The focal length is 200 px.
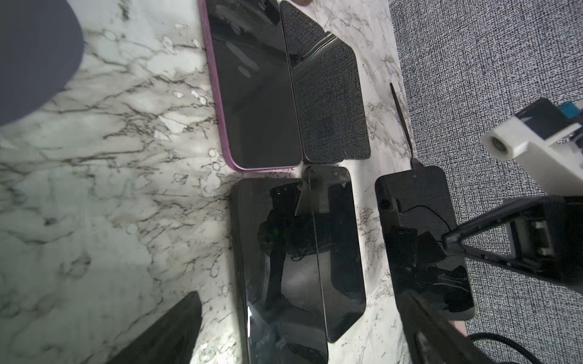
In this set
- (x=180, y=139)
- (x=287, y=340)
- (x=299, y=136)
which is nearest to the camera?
(x=180, y=139)

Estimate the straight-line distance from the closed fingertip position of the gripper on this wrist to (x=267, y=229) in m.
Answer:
0.056

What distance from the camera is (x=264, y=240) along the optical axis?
5.42 inches

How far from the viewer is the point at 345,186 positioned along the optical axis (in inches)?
8.63

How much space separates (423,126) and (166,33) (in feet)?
1.959

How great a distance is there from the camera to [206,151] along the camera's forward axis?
12.7cm

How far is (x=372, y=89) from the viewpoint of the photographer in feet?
1.132

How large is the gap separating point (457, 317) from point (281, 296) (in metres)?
0.186

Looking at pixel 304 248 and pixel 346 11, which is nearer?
pixel 304 248

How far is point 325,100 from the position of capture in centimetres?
22.0

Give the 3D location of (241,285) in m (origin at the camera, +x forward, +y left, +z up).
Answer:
(0.123, 0.035, -0.056)

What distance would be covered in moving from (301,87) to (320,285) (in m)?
0.169

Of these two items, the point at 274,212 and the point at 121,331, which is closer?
the point at 121,331

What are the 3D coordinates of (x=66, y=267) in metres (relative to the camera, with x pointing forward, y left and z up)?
(0.081, 0.092, -0.030)

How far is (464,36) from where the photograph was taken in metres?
0.479

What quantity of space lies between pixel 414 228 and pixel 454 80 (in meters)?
0.474

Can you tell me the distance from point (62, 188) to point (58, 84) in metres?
0.042

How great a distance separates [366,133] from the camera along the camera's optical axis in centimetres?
28.1

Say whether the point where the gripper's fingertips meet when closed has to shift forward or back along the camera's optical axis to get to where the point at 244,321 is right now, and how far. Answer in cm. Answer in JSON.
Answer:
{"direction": "forward", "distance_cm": 2.7}

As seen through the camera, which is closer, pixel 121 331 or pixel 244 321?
pixel 121 331

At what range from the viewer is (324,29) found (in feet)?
0.853

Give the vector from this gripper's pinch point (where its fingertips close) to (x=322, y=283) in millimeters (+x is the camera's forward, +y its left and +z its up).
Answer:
(79, -19, -26)

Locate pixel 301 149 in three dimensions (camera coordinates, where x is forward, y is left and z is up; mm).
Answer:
(181, -1, 31)

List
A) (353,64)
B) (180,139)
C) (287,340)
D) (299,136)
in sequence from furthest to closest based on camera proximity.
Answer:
(353,64) > (299,136) > (287,340) > (180,139)

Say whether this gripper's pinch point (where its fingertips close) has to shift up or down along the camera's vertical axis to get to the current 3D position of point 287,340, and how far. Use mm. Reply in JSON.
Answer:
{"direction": "down", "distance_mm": 48}

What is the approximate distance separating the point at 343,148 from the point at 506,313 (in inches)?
22.90

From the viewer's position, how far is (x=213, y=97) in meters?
0.136
